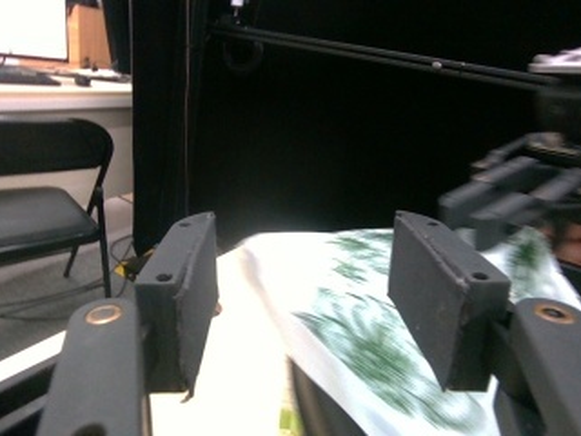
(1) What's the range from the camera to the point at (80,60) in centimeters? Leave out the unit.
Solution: 331
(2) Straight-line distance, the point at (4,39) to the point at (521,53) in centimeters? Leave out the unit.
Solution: 174
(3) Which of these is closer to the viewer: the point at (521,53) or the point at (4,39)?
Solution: point at (521,53)
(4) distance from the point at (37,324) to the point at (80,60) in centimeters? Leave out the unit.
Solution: 281
